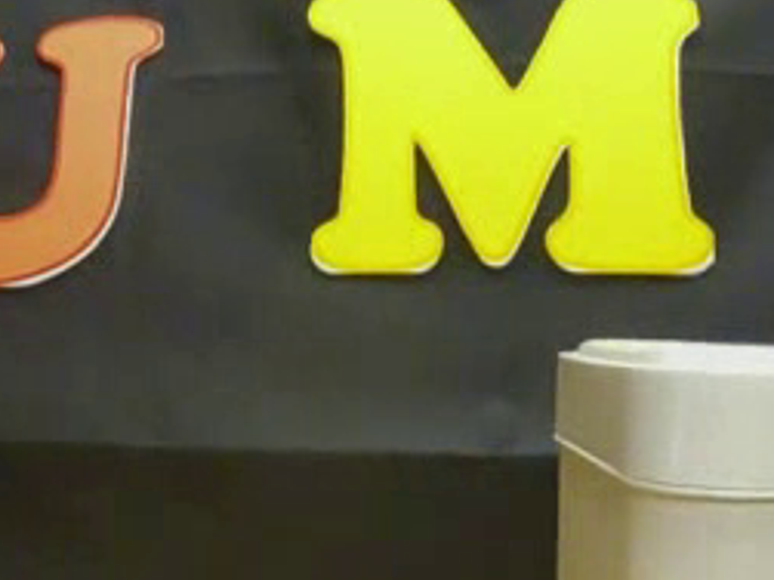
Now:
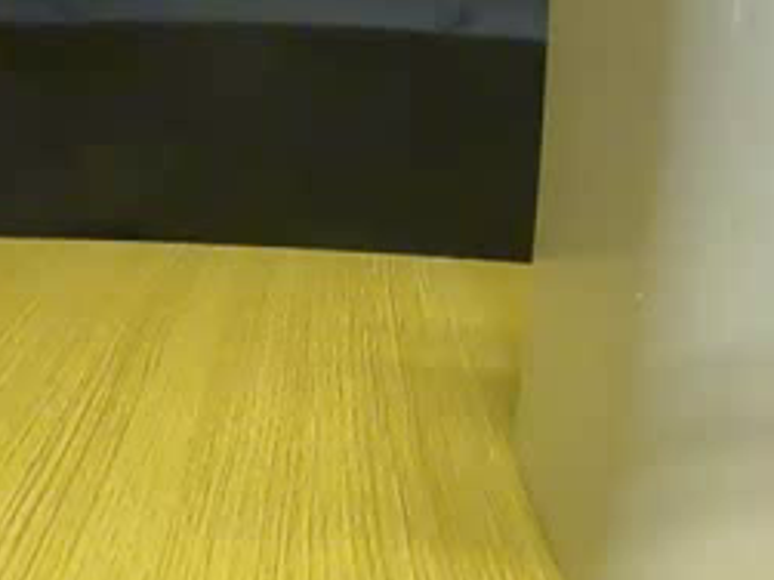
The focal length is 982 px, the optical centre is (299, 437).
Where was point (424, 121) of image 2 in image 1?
[475, 528]
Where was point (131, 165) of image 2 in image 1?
[227, 565]
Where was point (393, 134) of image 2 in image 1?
[451, 535]
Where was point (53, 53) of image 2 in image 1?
[158, 466]
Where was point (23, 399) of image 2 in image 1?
out of view
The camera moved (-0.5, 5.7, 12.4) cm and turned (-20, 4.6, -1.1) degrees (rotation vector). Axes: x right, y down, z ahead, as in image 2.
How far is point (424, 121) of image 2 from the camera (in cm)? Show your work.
In image 1: (475, 528)
Lens distortion: too large to triangulate
Estimated depth ≈ 65.8 cm
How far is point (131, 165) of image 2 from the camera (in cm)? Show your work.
In image 1: (227, 565)
Lens distortion: too large to triangulate
Estimated depth ≈ 67.6 cm
